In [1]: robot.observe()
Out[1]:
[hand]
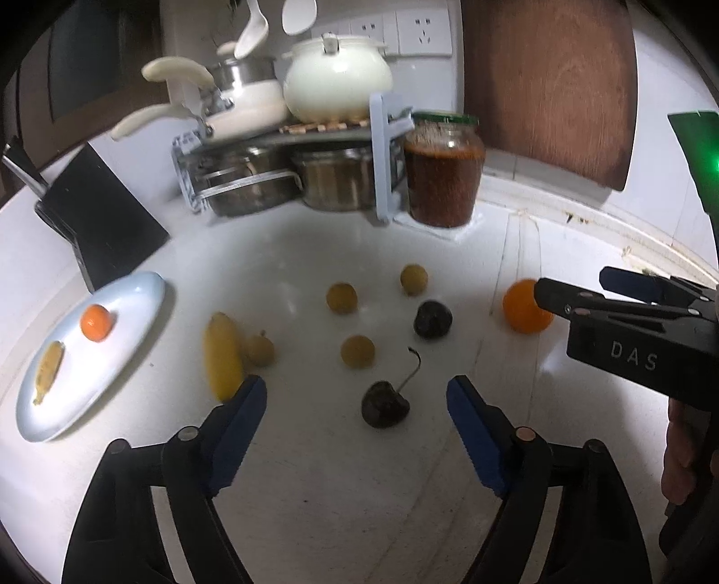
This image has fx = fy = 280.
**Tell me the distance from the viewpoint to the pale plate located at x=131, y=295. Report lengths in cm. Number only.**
27.7

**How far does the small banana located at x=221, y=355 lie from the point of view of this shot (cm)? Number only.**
18.4

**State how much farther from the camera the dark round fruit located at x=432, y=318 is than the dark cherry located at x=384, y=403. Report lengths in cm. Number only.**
4.6

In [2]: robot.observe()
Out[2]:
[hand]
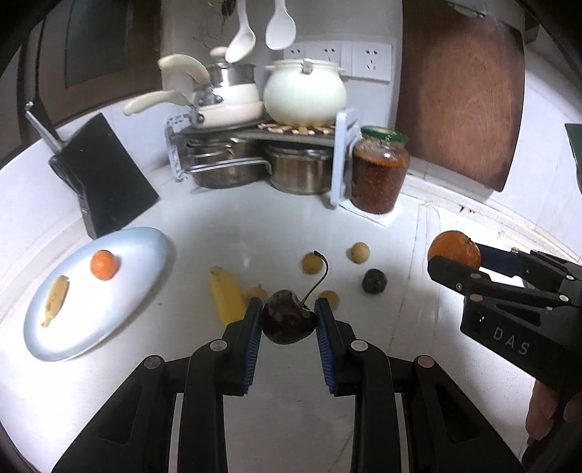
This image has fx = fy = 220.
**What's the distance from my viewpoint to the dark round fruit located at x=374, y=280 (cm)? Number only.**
23.8

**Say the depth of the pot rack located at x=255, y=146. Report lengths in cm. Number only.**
42.2

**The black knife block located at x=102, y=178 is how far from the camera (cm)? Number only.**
28.1

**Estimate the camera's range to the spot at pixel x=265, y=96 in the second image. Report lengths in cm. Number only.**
35.1

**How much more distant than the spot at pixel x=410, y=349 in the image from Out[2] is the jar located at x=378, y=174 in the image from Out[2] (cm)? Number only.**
13.8

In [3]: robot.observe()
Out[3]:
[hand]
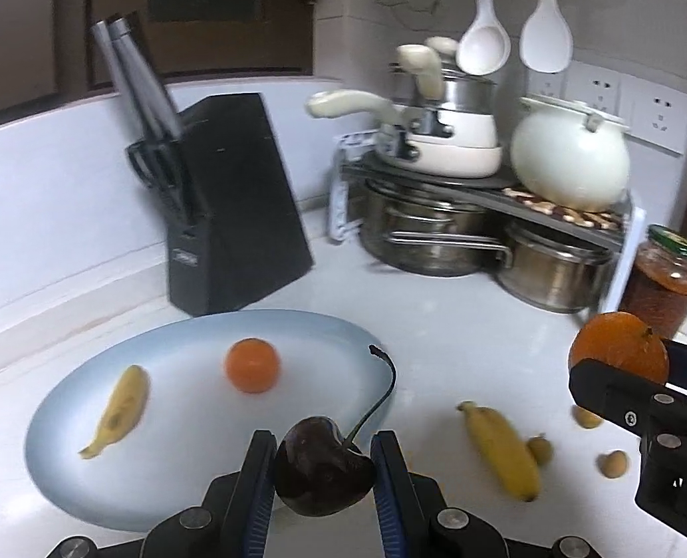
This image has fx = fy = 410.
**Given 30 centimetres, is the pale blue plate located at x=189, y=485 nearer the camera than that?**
Yes

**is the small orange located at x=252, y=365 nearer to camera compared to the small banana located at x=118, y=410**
No

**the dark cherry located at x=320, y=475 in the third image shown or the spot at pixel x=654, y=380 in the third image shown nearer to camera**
dark cherry located at x=320, y=475 in the third image shown

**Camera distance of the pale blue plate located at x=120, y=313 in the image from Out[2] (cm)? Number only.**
21.0

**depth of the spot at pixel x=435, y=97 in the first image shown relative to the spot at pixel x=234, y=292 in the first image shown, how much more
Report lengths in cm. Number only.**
6.3

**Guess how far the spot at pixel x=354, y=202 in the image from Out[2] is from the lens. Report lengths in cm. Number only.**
39.6

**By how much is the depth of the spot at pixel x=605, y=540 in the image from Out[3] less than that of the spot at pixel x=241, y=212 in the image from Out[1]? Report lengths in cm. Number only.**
21.9

